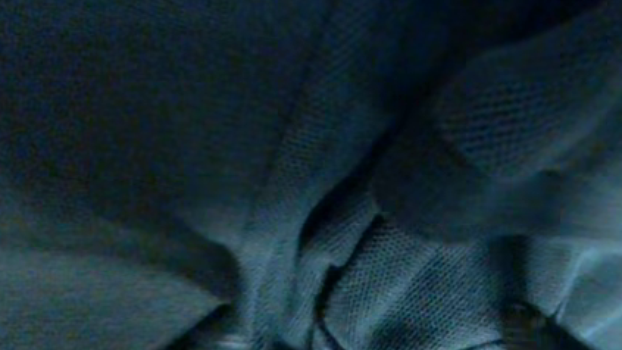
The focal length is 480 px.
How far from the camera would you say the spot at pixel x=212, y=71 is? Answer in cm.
7.5 centimetres
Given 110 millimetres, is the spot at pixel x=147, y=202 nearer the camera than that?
yes
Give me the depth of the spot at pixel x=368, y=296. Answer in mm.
89 millimetres
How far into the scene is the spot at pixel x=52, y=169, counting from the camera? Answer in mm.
82 millimetres
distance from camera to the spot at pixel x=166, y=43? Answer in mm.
74 millimetres
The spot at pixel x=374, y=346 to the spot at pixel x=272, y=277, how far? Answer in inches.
1.0 inches
